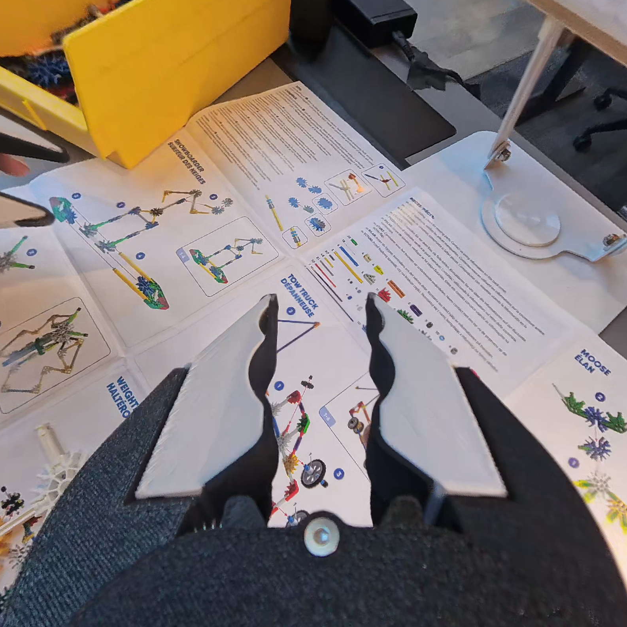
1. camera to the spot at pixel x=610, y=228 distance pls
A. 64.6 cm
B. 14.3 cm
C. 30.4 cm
C.
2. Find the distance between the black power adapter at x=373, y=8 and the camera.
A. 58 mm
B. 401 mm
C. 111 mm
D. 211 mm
B.
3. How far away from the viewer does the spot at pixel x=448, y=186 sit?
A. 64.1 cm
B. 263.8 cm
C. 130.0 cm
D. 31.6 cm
D.
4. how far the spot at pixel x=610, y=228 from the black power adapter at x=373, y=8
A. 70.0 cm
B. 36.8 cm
B.
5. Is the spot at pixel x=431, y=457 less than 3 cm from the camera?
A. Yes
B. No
B.
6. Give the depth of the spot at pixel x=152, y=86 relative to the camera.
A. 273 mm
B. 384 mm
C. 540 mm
A.
